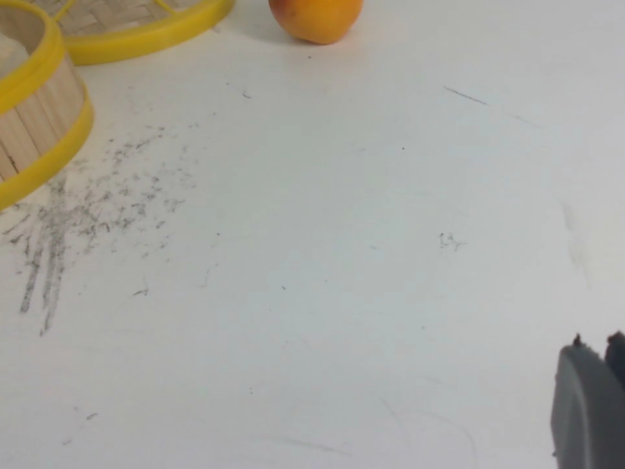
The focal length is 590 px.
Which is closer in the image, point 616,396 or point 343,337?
point 616,396

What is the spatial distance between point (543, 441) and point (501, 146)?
195 millimetres

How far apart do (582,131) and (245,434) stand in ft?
0.882

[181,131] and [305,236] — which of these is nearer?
[305,236]

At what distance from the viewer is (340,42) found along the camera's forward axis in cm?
49.3

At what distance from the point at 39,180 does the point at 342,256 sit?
21.0cm

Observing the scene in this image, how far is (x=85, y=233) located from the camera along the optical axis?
36.0cm

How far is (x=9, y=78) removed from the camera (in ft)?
1.198

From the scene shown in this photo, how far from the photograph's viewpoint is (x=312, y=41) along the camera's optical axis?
492 millimetres

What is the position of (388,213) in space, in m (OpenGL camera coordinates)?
(0.043, 0.012, -0.332)

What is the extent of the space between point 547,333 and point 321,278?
113 mm

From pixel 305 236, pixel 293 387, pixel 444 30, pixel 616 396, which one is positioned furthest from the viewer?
pixel 444 30

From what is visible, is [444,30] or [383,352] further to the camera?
[444,30]

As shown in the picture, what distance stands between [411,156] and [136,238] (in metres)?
0.171

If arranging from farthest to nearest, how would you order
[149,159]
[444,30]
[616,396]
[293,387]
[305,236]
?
[444,30]
[149,159]
[305,236]
[293,387]
[616,396]

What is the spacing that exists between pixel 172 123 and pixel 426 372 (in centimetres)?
27.4

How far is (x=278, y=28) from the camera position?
527mm

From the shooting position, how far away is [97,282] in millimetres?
328

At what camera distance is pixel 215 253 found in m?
0.330

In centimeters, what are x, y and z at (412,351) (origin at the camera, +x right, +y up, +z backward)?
(4.5, -5.3, -26.1)

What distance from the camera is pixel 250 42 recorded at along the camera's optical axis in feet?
1.694

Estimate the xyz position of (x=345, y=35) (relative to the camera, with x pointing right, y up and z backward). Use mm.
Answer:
(28, 167, -500)

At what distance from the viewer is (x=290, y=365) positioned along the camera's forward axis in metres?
0.268
